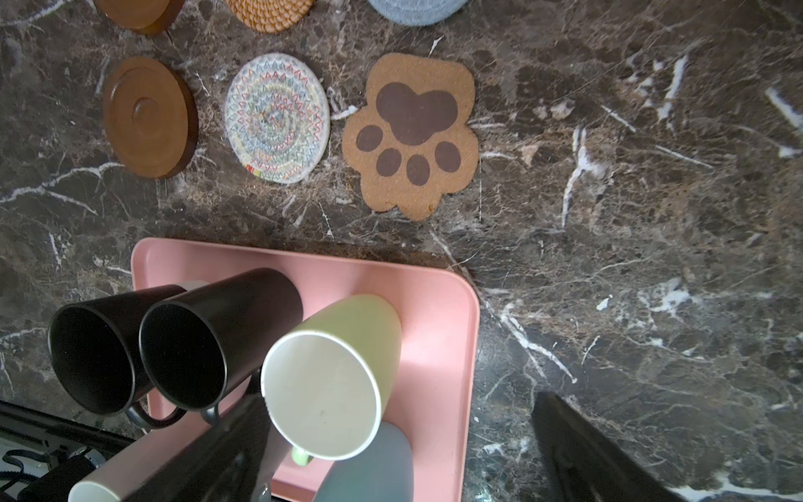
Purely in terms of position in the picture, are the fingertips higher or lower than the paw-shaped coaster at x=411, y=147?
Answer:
lower
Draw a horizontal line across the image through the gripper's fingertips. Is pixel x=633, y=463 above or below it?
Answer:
below
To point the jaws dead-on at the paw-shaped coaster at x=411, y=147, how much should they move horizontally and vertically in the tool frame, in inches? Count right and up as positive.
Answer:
(0.5, 2.1)
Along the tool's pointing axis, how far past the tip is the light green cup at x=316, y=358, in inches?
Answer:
3.9
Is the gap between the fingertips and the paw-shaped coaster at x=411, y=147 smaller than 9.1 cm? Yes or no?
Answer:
no
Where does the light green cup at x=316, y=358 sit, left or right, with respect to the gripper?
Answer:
left
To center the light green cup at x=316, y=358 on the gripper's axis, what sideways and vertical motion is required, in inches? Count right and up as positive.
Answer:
(-2.5, -3.2)
